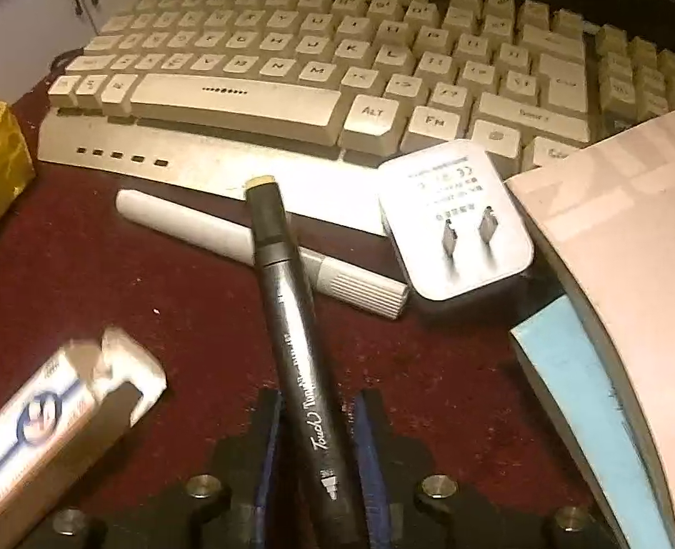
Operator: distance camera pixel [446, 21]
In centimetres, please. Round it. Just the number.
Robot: 18
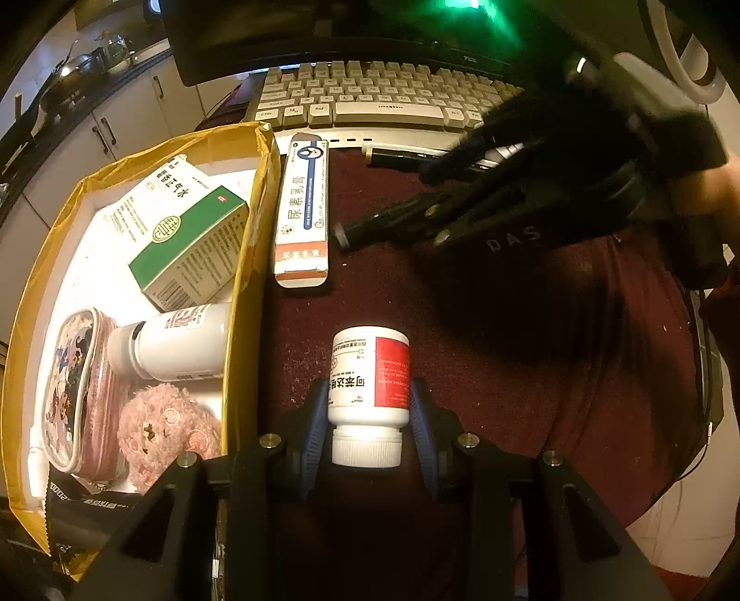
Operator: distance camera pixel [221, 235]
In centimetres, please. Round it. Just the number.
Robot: 13
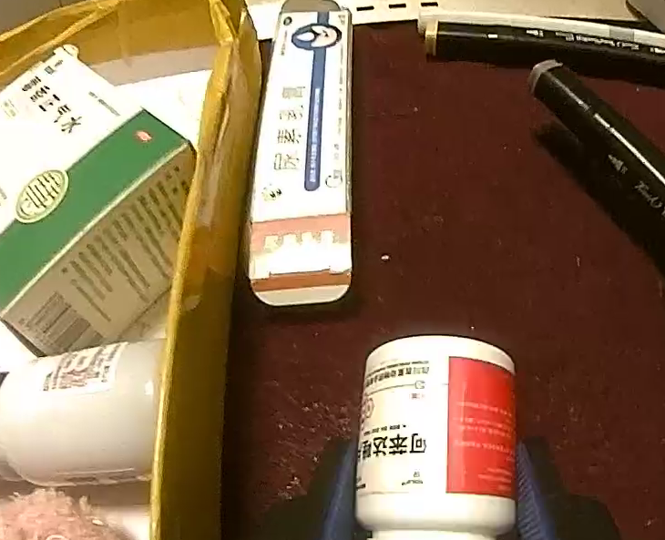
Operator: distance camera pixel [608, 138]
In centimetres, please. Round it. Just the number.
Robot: 16
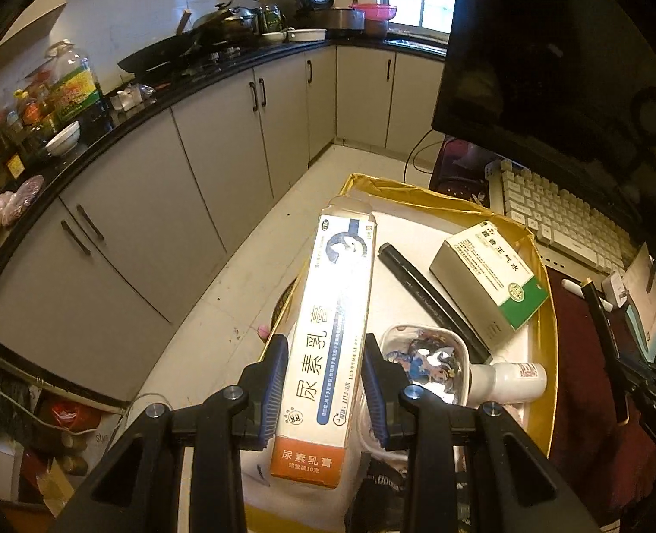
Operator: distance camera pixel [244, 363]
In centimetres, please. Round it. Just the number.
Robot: 89
